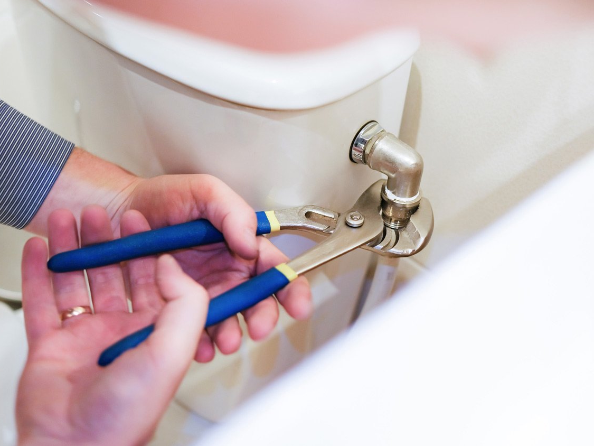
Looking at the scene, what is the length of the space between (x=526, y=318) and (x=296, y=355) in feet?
1.14

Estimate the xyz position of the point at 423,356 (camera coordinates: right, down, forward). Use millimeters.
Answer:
(52, 55, 232)

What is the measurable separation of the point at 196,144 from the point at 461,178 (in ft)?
0.86

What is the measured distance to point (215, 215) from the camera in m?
0.38

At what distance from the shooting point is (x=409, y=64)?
0.44 metres

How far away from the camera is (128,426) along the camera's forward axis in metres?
0.25

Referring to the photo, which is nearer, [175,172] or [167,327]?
[167,327]

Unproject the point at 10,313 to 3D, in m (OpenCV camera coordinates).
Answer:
(-0.28, 0.09, 0.56)

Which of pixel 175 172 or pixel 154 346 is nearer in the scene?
pixel 154 346

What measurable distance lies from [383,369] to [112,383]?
119mm

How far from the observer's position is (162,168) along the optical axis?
0.46m

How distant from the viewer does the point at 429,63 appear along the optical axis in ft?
1.63

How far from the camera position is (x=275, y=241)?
0.49 m

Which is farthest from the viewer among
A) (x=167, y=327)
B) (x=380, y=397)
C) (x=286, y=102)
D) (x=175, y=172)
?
(x=175, y=172)

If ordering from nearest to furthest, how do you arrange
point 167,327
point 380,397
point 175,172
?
1. point 380,397
2. point 167,327
3. point 175,172

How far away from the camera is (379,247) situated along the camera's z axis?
0.42 m

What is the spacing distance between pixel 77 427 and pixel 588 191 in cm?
28

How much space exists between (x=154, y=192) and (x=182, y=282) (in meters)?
0.17

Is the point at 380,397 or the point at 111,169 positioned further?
the point at 111,169

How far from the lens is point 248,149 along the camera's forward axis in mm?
400

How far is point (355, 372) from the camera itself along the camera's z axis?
212mm

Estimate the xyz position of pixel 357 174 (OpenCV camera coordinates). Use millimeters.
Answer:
(50, -40, 464)

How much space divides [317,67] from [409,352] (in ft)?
0.71
